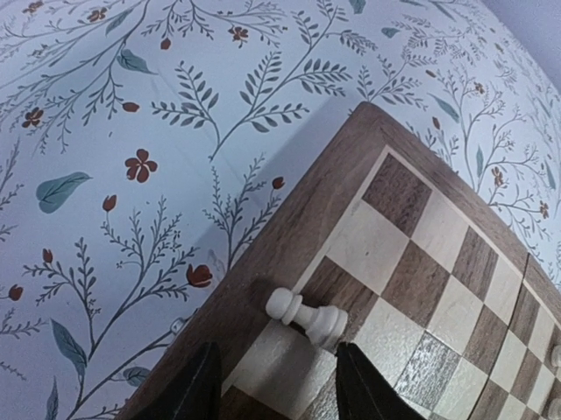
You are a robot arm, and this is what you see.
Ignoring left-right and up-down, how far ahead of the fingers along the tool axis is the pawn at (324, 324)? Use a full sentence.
The remaining forward travel before the fingers are even with the pawn at (324, 324) is 0.9 cm.
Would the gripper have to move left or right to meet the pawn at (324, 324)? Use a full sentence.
For alignment with the pawn at (324, 324), the direction of travel is right.
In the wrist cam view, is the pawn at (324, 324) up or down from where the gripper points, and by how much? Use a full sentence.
In the gripper's own frame, the pawn at (324, 324)'s up/down displacement from the approach line is 0.7 cm up.
